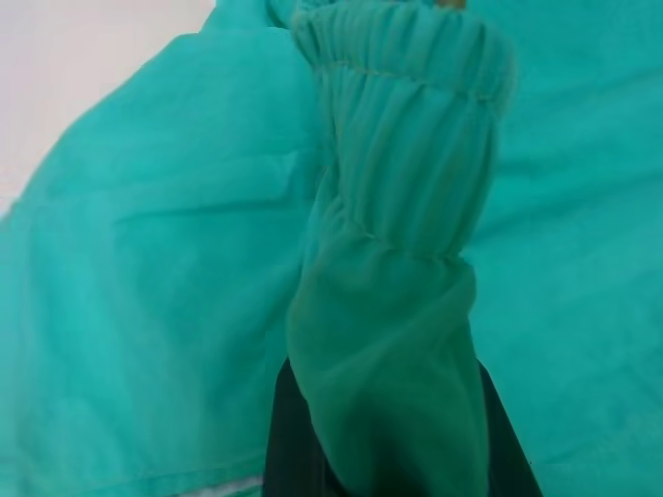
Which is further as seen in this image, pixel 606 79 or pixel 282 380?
pixel 606 79

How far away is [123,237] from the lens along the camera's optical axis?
0.401 feet

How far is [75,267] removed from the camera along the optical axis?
5.00 inches

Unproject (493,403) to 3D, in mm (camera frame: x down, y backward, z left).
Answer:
(24, -64, -25)

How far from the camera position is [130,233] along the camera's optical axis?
122 mm

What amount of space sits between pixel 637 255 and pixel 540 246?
3.8 cm

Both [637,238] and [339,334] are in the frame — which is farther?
[637,238]

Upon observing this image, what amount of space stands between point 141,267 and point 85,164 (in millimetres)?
43

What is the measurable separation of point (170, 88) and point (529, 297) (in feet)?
0.447

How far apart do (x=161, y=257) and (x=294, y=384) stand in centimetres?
7.3

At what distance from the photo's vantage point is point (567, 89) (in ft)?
0.437

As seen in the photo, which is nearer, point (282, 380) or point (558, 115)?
point (282, 380)

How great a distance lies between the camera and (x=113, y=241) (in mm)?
123

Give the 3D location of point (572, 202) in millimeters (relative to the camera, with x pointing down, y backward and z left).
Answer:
(-16, -133, -78)

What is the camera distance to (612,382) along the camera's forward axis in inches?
5.61

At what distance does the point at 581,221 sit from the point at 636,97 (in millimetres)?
47

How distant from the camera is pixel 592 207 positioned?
0.134 meters

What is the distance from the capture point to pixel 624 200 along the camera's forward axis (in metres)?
0.136

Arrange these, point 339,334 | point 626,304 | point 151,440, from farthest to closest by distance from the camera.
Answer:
point 626,304 > point 151,440 > point 339,334

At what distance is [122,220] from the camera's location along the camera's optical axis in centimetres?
12.4

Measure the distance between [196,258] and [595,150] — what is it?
133 mm

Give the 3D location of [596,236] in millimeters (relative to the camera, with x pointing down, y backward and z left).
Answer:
(-5, -133, -86)

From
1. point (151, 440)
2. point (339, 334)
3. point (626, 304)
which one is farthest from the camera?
point (626, 304)
